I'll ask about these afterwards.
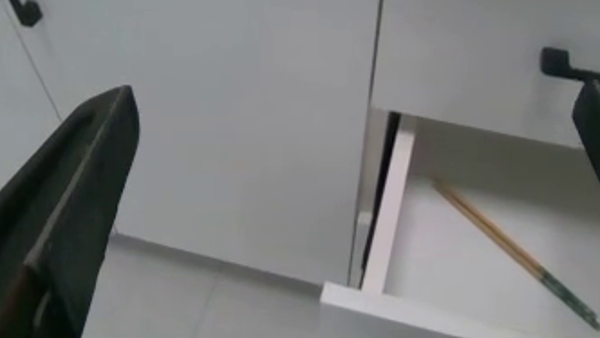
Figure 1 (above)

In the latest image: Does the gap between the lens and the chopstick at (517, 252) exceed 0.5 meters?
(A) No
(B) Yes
(B)
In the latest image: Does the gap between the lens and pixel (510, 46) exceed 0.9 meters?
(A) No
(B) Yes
(A)
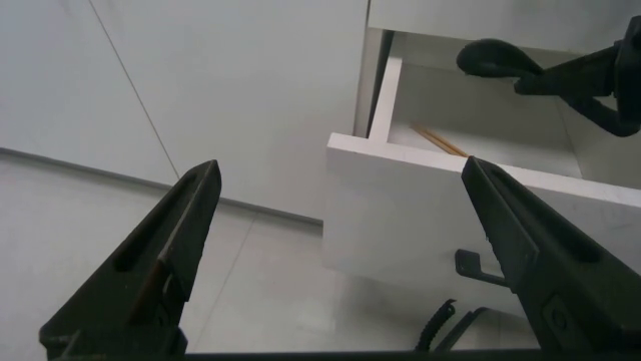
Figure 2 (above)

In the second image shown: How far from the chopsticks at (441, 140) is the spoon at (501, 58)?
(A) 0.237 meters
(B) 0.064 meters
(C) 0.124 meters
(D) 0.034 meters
(A)
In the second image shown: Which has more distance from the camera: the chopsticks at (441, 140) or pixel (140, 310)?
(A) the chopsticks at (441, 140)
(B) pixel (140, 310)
(A)
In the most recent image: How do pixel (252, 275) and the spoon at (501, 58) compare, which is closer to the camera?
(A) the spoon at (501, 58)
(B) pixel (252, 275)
(A)
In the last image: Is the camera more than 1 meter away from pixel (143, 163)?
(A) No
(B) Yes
(A)
